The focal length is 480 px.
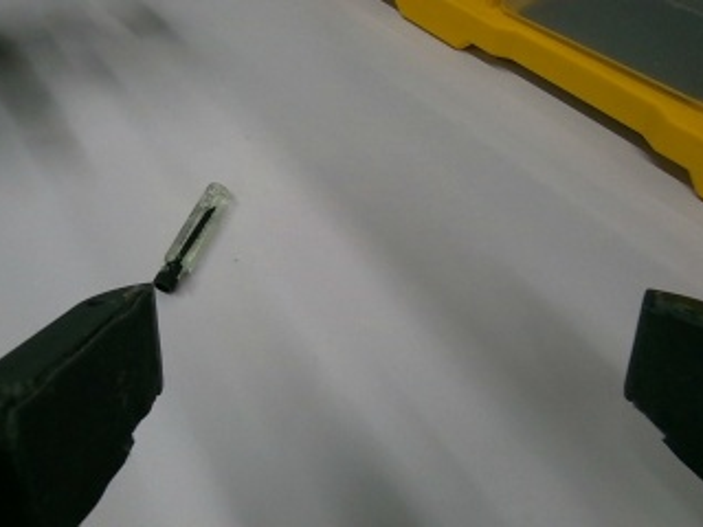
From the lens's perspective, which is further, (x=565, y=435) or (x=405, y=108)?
(x=405, y=108)

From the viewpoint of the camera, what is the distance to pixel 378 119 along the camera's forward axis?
0.235m

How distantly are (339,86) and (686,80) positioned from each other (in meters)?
0.154

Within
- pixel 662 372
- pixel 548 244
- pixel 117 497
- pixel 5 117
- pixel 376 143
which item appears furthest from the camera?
pixel 5 117

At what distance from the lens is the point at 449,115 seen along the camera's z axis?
0.235m

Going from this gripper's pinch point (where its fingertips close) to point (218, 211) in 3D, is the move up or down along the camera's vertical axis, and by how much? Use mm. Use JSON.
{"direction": "up", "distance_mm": 31}

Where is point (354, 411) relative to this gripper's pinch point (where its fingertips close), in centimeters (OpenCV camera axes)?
(-0.6, 3.9, 4.2)

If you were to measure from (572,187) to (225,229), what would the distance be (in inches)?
5.88

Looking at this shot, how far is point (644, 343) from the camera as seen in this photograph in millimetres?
87

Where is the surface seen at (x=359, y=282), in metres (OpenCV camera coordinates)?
(0.003, 0.007, 0.182)

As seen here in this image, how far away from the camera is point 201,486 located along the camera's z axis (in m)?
0.143

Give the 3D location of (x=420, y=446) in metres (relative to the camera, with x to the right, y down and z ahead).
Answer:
(0.021, 0.057, 0.147)

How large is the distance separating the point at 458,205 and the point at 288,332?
89 mm

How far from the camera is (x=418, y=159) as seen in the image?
219 millimetres

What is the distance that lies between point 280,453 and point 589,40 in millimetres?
215

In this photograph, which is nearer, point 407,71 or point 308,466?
point 308,466

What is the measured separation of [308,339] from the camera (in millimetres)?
169

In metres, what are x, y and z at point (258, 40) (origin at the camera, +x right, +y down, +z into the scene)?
(-0.056, -0.133, 0.283)

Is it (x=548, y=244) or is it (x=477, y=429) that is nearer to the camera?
(x=477, y=429)

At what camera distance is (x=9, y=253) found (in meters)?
0.200

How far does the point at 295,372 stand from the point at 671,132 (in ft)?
0.579

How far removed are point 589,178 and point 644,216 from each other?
0.088 feet

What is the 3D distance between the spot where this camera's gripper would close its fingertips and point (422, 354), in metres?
0.059

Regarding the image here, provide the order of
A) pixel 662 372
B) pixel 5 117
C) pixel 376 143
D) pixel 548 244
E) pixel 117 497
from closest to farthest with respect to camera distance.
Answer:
pixel 662 372
pixel 117 497
pixel 548 244
pixel 376 143
pixel 5 117

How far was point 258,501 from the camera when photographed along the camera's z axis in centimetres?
14.0

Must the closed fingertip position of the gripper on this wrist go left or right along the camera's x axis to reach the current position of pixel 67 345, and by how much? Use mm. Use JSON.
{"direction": "left", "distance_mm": 46}

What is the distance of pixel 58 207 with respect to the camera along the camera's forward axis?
214 millimetres
